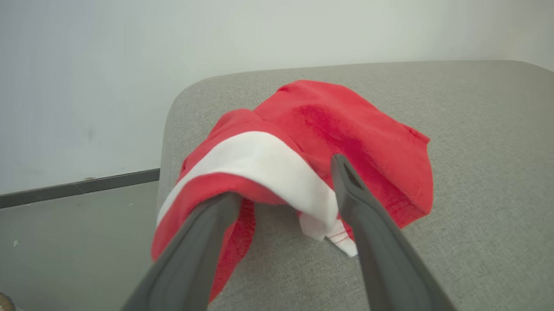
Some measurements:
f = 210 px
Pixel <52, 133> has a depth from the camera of 45 centimeters.
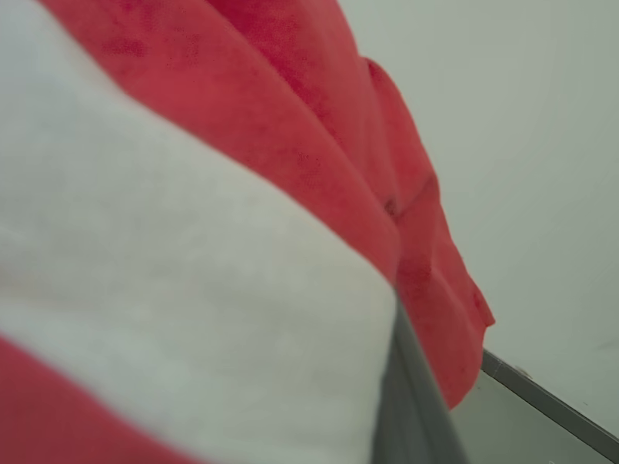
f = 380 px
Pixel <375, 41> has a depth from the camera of 56 centimeters.
